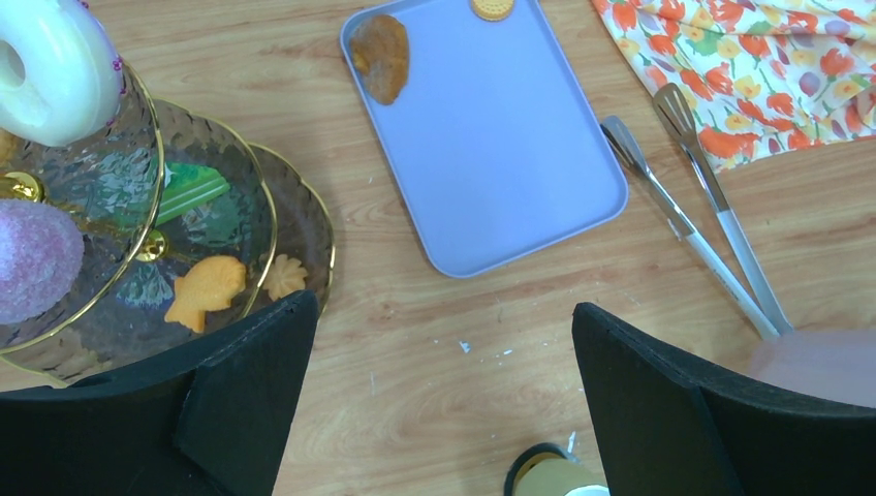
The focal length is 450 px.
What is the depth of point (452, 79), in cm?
47.8
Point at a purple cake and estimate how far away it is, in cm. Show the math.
Pixel: (40, 237)
Opposite edges: (41, 204), (41, 312)
Size in the image = 312 - 204 = 108 px
Physical size: about 4.8 cm
Distance = focal length * physical size / size in the image = 450 * 4.8 / 108 = 20.0 cm
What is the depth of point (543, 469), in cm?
37.5
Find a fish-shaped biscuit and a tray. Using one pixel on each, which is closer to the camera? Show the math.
Fish-shaped biscuit: pixel (211, 284), depth: about 29.6 cm
Tray: pixel (503, 162), depth: about 46.5 cm
Depths: 29.6 < 46.5
Closer: fish-shaped biscuit
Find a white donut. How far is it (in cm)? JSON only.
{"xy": [59, 56], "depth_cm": 17.7}
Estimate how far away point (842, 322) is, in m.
0.461
